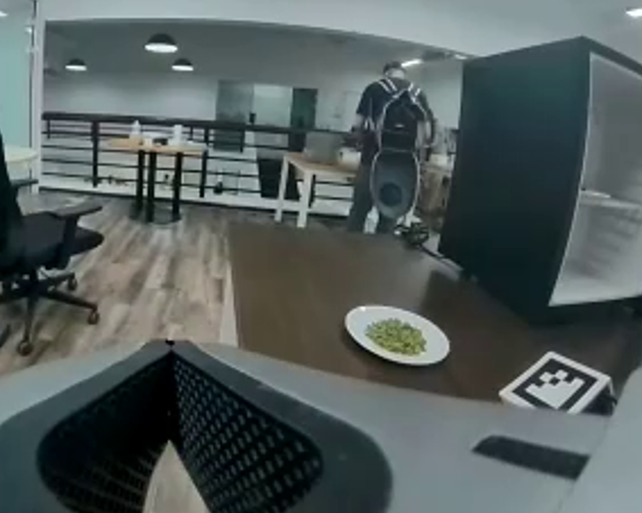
1. Which is closer to where the photo was taken from, the surface at (391, 371) or the surface at (21, 105)?
The surface at (391, 371).
2. Which is closer to where the photo was taken from, the surface at (472, 128) or the surface at (470, 46)?
The surface at (472, 128).
3. Which is closer to where the photo was taken from, the surface at (73, 396) or the surface at (180, 255)?
The surface at (73, 396).
4. Estimate the camera's range to the surface at (302, 101).
4.54 meters.
5. How far does the surface at (470, 46) sit from the surface at (472, 128)?
3.93 meters.
